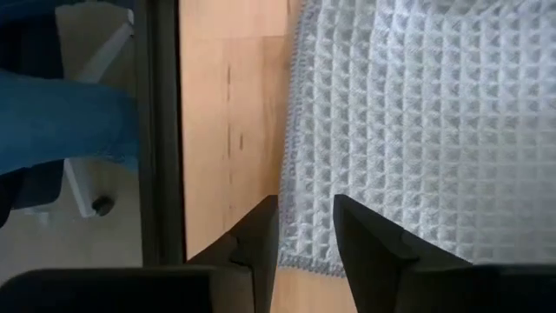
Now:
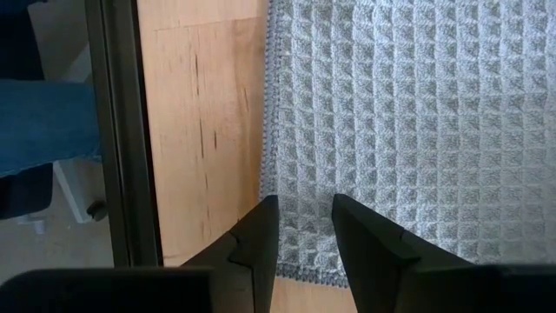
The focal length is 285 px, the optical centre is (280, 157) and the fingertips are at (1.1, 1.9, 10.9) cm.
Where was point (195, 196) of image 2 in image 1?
[220, 193]
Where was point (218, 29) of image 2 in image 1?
[249, 43]
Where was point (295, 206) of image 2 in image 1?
[311, 204]
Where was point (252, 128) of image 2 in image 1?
[275, 133]
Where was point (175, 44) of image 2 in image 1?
[210, 55]
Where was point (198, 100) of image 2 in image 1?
[228, 105]
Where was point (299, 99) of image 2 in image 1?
[318, 109]
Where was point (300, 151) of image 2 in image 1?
[317, 155]
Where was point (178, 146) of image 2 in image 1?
[207, 146]
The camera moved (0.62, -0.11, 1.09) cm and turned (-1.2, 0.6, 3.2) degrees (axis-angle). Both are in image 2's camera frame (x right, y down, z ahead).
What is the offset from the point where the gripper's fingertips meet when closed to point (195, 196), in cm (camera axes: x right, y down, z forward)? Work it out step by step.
Same point in image 1: (220, 193)
Lens distortion: small
With the camera's turn undone = (220, 193) rotated by (1.2, -0.6, -3.2) degrees = (219, 190)
Disparity in x = 219 − 195 = 24 px
Pixels from centre = 219 − 280 = -61 px
Depth = (focal length × move right − pixels from centre × move ahead) / disparity = (285 × 0.62 − (-61) × 1.09) / 24 = (176.7 − (-66.49)) / 24 = 243.19 / 24 = 10.1 cm
Right of the camera = (x − centre x) × depth / focal length = (195 − 280) × 10.1 / 285 = -3.0 cm
Down from the camera = (y − centre y) × depth / focal length = (196 − 157) × 10.1 / 285 = 1.4 cm
Offset = (right, down, depth) − fingertips = (-3.0, 1.4, 10.1) − (1.1, 1.9, 10.9) = (-4.1, -0.5, -0.8) cm
Between the fingers? maybe
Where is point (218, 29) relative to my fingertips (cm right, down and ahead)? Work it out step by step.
Same point in image 1: (249, 43)
Lens distortion: small
With the camera's turn undone = (249, 43) rotated by (1.2, -0.6, -3.2) degrees = (239, 38)
Disparity in x = 239 − 218 = 21 px
Pixels from centre = 239 − 280 = -41 px
Depth = (focal length × move right − pixels from centre × move ahead) / disparity = (285 × 0.62 − (-41) × 1.09) / 21 = (176.7 − (-44.69)) / 21 = 221.39 / 21 = 10.5 cm
Right of the camera = (x − centre x) × depth / focal length = (218 − 280) × 10.5 / 285 = -2.3 cm
Down from the camera = (y − centre y) × depth / focal length = (29 − 157) × 10.5 / 285 = -4.7 cm
Offset = (right, down, depth) − fingertips = (-2.3, -4.7, 10.5) − (1.1, 1.9, 10.9) = (-3.4, -6.6, -0.4) cm
Between the fingers? no
